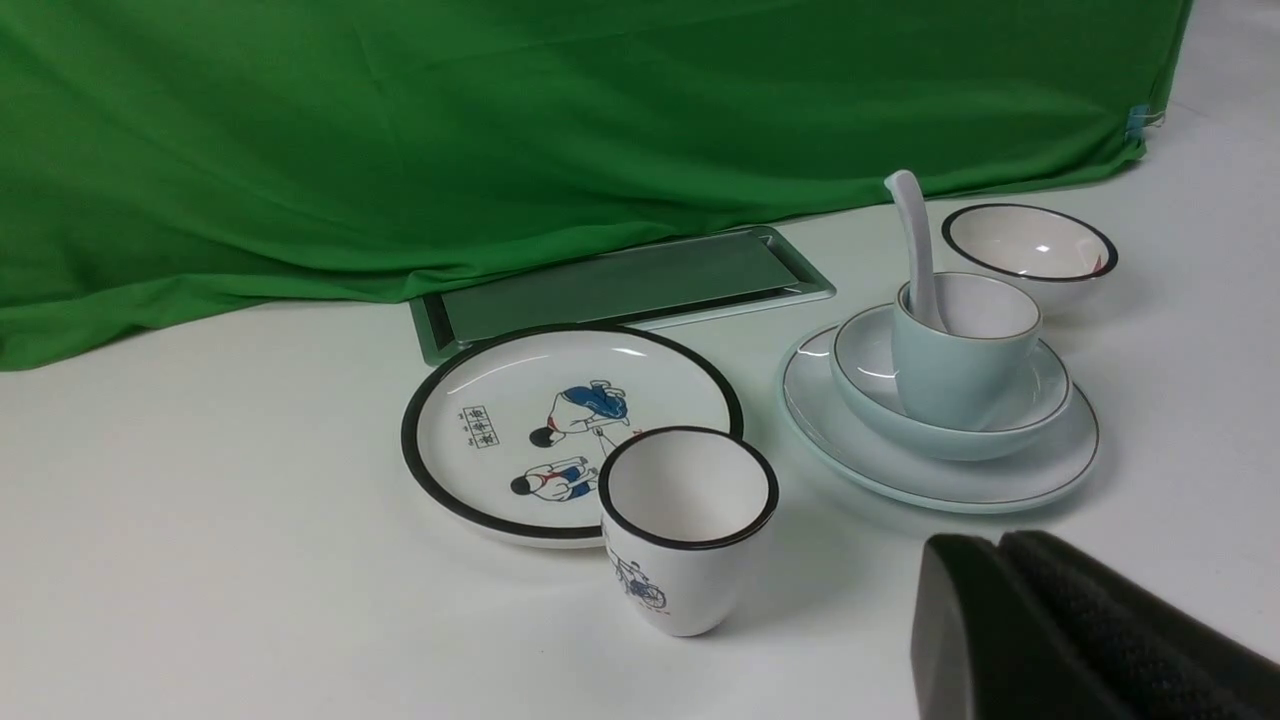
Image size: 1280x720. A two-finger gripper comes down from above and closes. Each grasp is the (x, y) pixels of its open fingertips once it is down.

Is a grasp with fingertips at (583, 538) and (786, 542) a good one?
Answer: Yes

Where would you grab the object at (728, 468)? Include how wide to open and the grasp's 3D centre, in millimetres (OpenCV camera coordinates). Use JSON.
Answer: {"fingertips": [[583, 527], [786, 540]], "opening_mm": 90, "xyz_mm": [19, 72, 401]}

